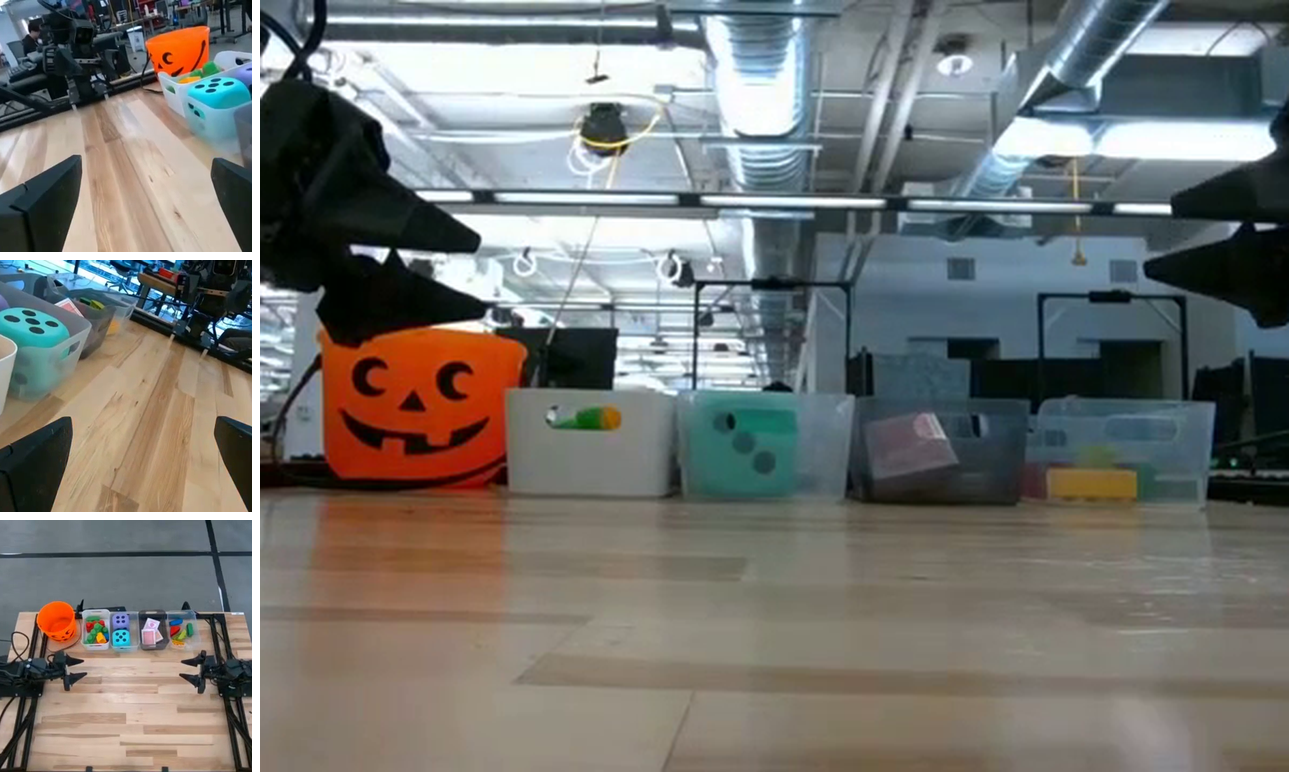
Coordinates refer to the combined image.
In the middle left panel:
<question>Measure how much further back point 233,363 is relative to point 204,278. In meters, please. Leave out the unit.</question>
<answer>0.174</answer>
<question>Measure how much further back point 232,362 is relative to point 36,382. In meters, please. Leave out the unit.</question>
<answer>0.400</answer>
<question>What's the distance to point 200,387 from the camera position in meters? Leave out the unit.</question>
<answer>0.481</answer>
<question>Compute the depth of point 224,287 in camera coordinates. In meters, please. Leave out the unit.</question>
<answer>0.480</answer>
<question>How far away does point 156,358 sit from the point where this was shot in meters? Leave out the unit.</question>
<answer>0.528</answer>
<question>Calculate the distance from point 232,362 to point 200,387. In meters, please. Leave out the unit.</question>
<answer>0.258</answer>
<question>Point 224,287 to point 204,278, how far in meters? Leave out the unit.</question>
<answer>0.049</answer>
